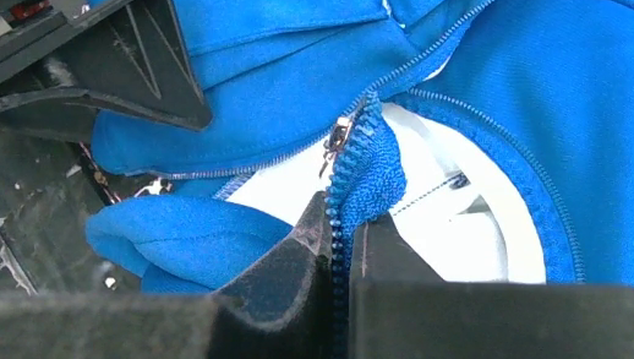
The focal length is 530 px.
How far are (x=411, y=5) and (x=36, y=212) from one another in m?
0.271

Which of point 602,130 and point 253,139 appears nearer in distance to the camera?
point 602,130

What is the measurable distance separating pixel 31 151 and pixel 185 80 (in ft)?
0.532

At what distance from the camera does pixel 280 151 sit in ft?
1.031

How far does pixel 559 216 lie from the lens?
0.859 ft

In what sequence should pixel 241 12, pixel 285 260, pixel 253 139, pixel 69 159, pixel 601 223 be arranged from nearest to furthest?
1. pixel 285 260
2. pixel 601 223
3. pixel 241 12
4. pixel 253 139
5. pixel 69 159

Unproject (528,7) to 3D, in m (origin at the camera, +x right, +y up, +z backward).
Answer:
(0.124, 0.101, -0.294)

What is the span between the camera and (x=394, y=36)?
11.23 inches

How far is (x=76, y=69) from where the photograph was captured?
227 millimetres

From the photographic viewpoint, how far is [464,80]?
0.990 ft

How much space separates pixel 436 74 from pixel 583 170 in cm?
10.1

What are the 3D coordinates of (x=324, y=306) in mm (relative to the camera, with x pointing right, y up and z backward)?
(2, -21, -89)

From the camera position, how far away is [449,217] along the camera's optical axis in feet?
1.035

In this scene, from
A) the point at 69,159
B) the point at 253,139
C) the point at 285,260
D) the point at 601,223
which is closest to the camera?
the point at 285,260

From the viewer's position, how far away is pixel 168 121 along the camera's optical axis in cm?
26.4

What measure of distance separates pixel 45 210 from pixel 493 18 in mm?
308

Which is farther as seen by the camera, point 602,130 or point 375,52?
point 375,52

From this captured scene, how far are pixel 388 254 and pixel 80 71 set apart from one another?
7.17 inches

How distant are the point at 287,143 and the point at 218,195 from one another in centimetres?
5.4

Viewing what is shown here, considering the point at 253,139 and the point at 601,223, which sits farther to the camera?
the point at 253,139

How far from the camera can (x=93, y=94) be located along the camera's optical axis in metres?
0.227

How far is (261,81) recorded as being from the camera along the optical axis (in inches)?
11.69

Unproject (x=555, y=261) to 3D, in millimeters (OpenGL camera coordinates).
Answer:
(121, -42, -261)
